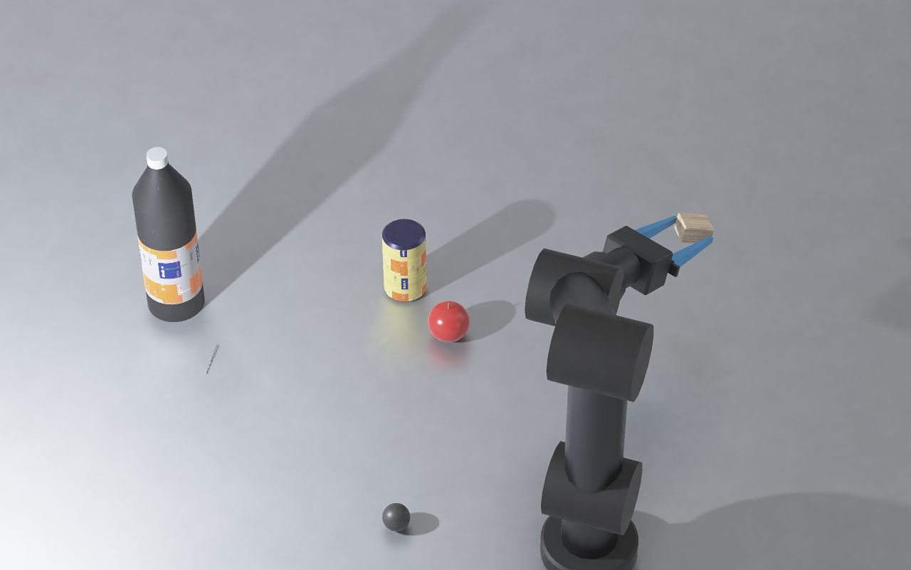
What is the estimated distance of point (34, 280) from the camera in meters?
3.860

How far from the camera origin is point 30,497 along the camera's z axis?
11.686 ft

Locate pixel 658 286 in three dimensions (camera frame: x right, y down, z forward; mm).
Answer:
(294, 2, 3589)

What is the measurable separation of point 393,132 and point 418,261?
1.279 feet

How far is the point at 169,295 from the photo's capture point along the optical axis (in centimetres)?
375.3

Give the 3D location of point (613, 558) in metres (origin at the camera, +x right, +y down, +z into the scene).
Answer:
(0.218, 0.378, 3.433)

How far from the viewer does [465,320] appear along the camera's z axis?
373.3 cm

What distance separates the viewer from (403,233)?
147.70 inches

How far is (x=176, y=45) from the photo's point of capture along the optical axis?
4241 millimetres

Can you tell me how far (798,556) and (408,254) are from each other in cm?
74.5

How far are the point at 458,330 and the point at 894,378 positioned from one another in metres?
0.655

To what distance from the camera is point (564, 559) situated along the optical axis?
3.433 metres

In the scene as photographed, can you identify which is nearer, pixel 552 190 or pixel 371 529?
pixel 371 529

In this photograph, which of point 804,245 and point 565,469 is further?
point 804,245

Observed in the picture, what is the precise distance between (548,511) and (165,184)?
0.753 metres

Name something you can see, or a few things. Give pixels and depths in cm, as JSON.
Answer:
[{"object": "bottle", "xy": [168, 240], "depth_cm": 366.9}, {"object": "can", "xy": [404, 260], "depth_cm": 374.9}]

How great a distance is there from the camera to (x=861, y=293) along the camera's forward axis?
382.4cm

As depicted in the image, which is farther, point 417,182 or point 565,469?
point 417,182
